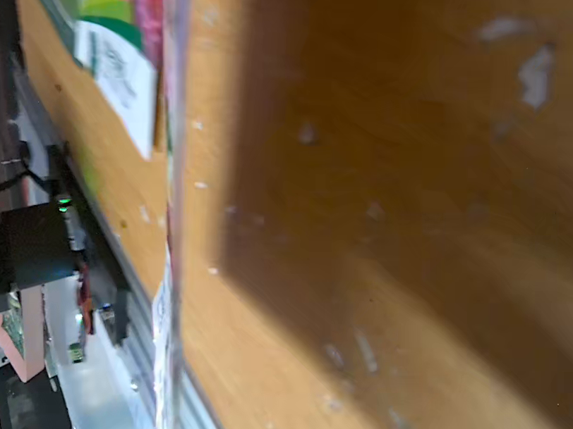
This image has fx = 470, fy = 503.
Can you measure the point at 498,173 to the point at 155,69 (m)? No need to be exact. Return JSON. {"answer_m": 0.15}
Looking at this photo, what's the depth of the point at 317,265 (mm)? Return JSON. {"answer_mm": 145}
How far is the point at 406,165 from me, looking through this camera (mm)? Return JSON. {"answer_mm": 114}
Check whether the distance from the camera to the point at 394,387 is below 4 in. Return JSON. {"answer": false}
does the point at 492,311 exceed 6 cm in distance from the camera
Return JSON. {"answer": true}
